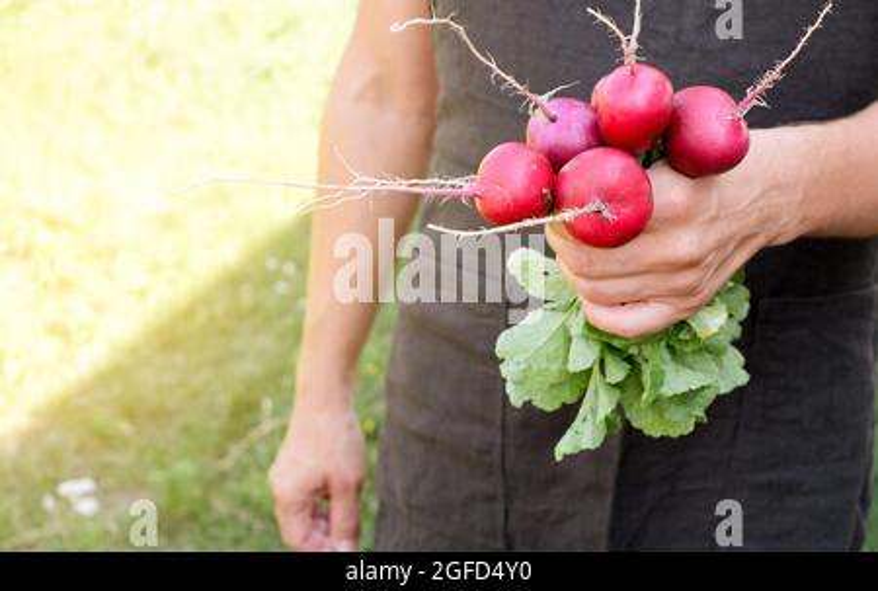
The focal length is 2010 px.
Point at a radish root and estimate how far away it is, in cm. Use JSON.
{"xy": [531, 221], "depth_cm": 90.6}
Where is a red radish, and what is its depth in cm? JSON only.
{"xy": [605, 197], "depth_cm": 88.5}
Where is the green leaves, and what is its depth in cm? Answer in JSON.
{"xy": [617, 363], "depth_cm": 102.7}
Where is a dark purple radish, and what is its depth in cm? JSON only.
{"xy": [547, 110], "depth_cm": 92.0}
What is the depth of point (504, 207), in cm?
90.6
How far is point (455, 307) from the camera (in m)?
1.135
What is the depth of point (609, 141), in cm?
91.3
